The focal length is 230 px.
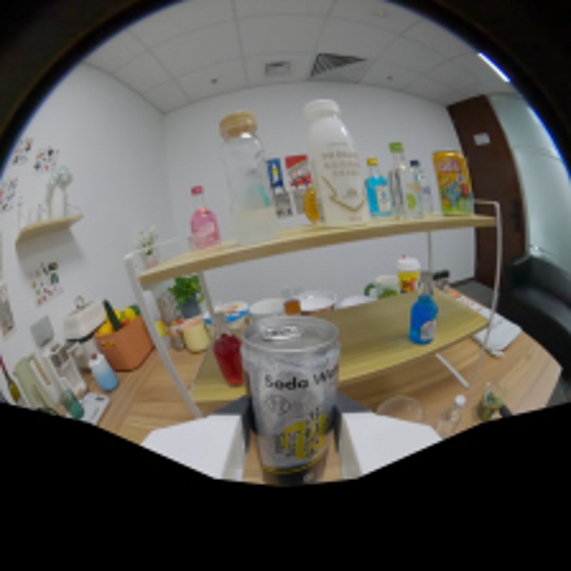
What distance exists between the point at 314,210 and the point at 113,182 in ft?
4.526

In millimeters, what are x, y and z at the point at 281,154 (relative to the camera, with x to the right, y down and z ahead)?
(-36, -1216, 1779)

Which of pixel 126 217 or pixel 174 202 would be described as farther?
pixel 174 202

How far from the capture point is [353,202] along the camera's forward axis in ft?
0.647

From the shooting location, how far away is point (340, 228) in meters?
0.210

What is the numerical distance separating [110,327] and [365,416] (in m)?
0.784

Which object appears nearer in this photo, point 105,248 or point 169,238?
point 105,248

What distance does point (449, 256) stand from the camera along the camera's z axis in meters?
2.146

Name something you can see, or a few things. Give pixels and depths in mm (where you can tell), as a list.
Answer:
- clear jar [243, 172]
- white jug [335, 164]: 186 mm

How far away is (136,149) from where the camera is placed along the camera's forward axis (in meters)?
1.149

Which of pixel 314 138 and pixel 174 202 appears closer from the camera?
pixel 314 138

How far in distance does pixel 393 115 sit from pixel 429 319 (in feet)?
8.515

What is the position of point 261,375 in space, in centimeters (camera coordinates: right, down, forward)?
(-1.1, 3.9, 9.1)

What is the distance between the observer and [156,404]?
16.98 inches

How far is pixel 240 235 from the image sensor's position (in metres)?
0.207

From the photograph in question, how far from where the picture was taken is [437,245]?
2.102 m

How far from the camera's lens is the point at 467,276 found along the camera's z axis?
2.239m

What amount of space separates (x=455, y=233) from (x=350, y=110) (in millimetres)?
1857
